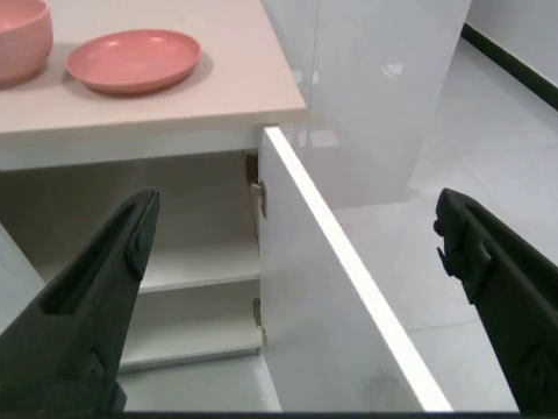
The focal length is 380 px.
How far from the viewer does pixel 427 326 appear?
3.436 feet

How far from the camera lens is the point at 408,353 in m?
0.259

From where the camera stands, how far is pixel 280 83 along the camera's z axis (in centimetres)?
46.1

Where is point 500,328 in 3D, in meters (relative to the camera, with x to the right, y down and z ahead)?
(0.053, 0.029, 0.091)

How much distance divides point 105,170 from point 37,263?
25.5 cm

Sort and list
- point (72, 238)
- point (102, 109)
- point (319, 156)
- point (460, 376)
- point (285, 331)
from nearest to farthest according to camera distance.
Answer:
point (102, 109) → point (285, 331) → point (72, 238) → point (460, 376) → point (319, 156)

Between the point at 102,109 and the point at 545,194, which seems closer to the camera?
the point at 102,109

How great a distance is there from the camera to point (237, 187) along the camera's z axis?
0.838 metres

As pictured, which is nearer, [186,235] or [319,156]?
[186,235]

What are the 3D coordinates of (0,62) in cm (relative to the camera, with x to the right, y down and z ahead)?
(-31.8, -16.8, 42.1)

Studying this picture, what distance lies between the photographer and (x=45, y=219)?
0.772 m

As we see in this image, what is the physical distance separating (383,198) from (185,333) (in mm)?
880

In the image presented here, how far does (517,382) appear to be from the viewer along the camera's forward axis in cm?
8.5

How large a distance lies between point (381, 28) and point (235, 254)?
0.689 m

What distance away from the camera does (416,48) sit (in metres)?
1.015

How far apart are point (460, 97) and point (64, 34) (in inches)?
69.78

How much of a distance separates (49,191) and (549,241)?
1521 millimetres

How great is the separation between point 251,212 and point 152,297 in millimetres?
373

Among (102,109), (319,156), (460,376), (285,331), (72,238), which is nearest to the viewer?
(102,109)

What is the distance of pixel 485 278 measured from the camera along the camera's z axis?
0.098 m

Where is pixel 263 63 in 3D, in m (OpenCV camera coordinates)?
(-0.022, -0.194, 0.501)

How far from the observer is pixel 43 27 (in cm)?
44.0

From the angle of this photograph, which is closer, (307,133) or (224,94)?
(224,94)
